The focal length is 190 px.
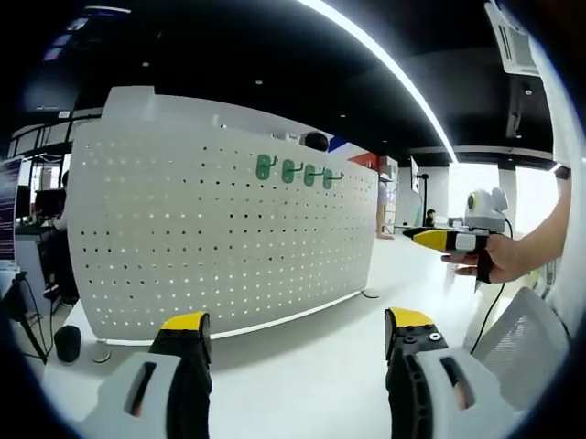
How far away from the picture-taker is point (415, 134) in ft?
10.911

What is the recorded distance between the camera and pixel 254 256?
13.05 inches

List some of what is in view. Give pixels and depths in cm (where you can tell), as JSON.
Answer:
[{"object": "small dark cylinder", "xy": [67, 343]}, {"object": "white table", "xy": [310, 366], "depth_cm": 25.4}, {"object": "white pegboard mounting plate", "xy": [220, 233], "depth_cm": 29.1}]

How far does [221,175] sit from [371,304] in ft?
1.593

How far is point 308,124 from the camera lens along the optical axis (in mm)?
3270

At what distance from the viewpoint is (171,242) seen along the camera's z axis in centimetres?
24.7

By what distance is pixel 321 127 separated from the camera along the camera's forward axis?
3.363m

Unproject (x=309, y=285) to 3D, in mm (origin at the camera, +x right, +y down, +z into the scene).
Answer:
(32, 141, 421)

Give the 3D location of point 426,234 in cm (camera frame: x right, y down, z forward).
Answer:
(16.8, 1.5, 20.8)

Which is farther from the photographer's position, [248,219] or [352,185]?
[352,185]

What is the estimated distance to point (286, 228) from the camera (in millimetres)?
363

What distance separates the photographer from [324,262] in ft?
1.432

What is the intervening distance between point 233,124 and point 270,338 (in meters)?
2.926

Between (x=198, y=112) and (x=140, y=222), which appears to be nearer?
(x=140, y=222)

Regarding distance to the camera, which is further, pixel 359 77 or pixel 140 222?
pixel 359 77

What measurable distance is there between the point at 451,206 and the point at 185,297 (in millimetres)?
5783

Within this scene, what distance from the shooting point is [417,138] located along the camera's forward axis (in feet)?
11.352

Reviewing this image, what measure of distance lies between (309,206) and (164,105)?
290.7cm
